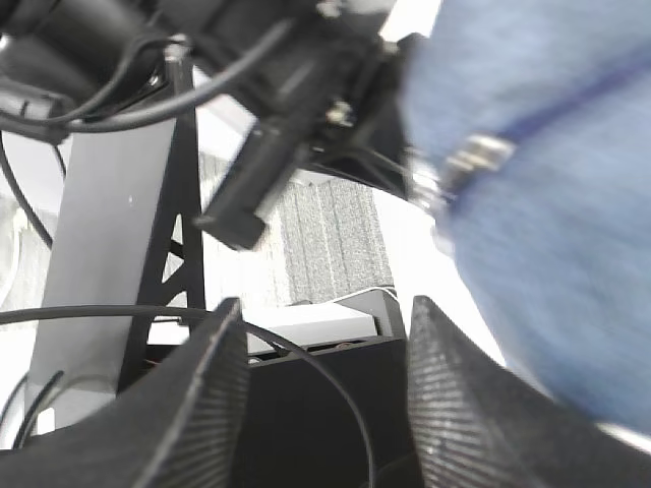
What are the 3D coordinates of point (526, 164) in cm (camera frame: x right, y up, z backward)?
(3.9, 1.2, -9.9)

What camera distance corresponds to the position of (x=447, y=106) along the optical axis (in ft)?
0.375

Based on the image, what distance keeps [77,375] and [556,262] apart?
1.548 feet

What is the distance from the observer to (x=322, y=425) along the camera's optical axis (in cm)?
61.5

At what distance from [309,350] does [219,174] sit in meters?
0.795

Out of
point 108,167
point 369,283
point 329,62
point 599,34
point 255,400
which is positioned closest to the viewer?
point 599,34

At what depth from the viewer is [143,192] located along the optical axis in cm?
40.0

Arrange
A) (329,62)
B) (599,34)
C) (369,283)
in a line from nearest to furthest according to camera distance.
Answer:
(599,34)
(329,62)
(369,283)

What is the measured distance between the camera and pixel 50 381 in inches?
17.06

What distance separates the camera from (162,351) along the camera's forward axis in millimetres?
490

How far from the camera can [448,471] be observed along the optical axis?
89mm

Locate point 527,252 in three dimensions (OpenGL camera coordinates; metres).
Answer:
(0.039, -0.005, -0.099)

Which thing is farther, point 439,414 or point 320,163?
point 320,163

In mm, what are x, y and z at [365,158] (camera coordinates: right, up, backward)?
(14, 24, -180)

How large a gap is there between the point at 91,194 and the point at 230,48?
32.5cm

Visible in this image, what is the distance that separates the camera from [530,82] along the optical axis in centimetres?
9.7

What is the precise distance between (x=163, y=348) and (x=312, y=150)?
37.9cm

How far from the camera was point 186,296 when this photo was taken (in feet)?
1.519

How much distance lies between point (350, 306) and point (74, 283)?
1.949 feet

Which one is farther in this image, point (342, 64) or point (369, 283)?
point (369, 283)

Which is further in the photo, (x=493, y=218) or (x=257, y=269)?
(x=257, y=269)

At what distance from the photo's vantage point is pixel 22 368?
509 mm

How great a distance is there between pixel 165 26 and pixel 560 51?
4.49 inches
